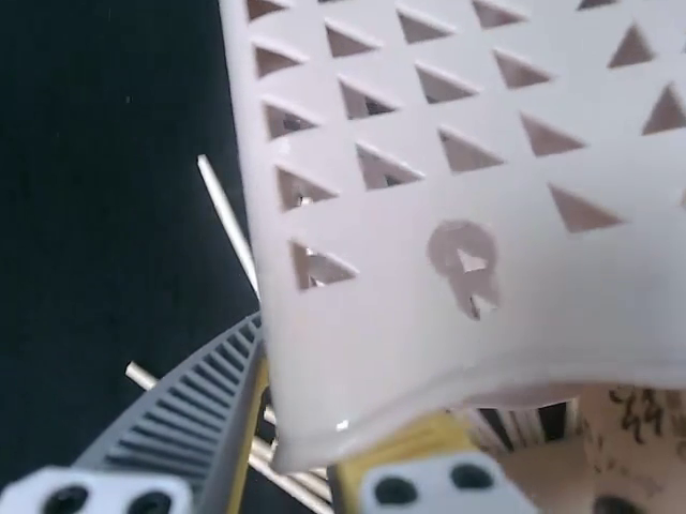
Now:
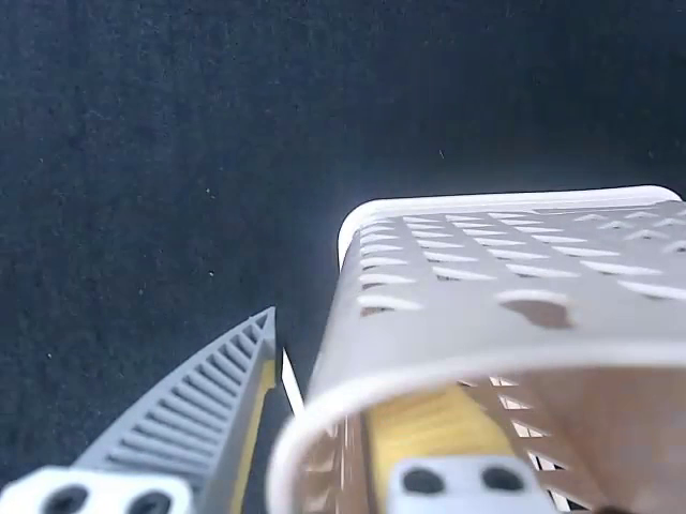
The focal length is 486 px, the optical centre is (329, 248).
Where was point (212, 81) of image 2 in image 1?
out of view
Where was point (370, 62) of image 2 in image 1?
out of view
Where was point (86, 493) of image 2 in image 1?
on the gripper
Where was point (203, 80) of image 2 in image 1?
out of view
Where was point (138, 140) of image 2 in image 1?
out of view
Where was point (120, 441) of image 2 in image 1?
on the gripper
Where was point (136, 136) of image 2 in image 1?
out of view
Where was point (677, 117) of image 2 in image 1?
out of view
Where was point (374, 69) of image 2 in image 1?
out of view
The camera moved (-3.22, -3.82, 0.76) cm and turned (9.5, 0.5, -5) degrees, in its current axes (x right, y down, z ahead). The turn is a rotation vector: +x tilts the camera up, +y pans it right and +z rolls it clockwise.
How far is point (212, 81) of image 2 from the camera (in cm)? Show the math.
Same point in image 1: out of view, so can't triangulate
Depth ≈ 20.1 cm
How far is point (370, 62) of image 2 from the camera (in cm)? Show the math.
Same point in image 1: out of view, so can't triangulate
Depth ≈ 19.9 cm
